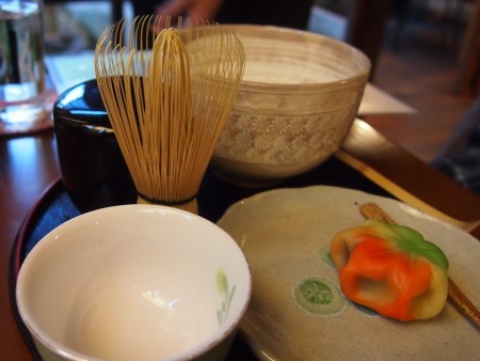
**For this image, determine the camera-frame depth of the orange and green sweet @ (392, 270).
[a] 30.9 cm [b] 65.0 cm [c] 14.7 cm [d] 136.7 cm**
[a]

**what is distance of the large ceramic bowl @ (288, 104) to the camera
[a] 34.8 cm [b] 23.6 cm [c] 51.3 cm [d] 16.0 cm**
[a]

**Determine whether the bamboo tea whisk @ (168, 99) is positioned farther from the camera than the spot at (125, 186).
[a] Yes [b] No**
[b]

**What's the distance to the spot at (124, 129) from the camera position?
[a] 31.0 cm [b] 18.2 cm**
[a]

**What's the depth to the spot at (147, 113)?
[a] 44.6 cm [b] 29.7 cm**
[b]

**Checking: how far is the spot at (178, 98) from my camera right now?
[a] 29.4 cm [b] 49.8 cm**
[a]

